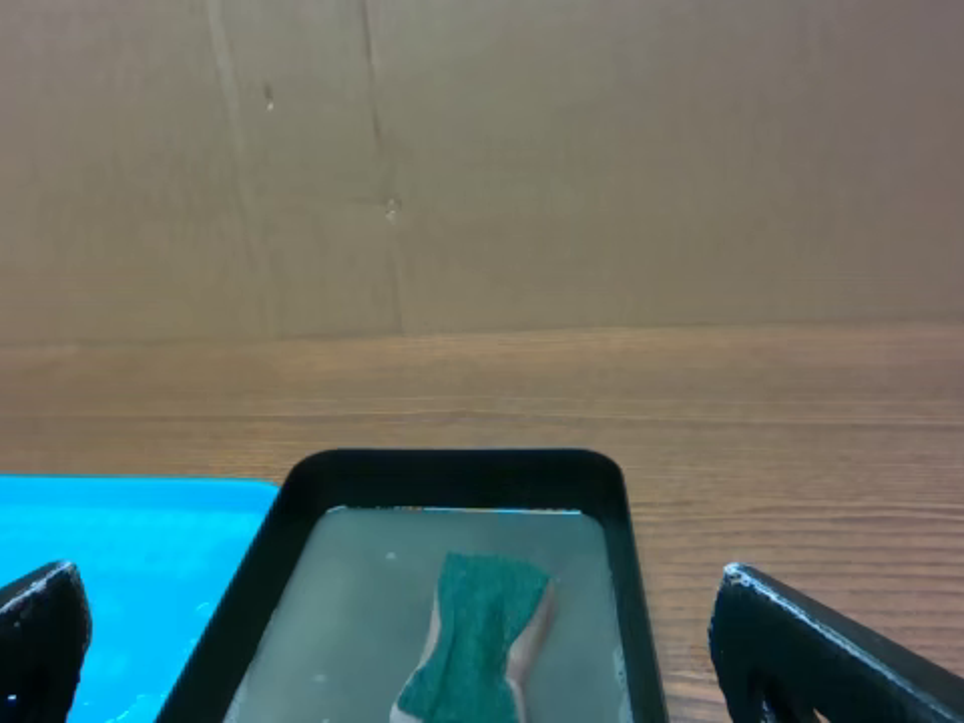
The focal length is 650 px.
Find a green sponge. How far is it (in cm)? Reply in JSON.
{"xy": [489, 623], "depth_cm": 28.5}
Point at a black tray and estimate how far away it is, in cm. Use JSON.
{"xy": [346, 478], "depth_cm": 40.1}
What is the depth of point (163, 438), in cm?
52.3
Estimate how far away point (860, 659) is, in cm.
6.6
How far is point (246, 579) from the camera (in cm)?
32.1
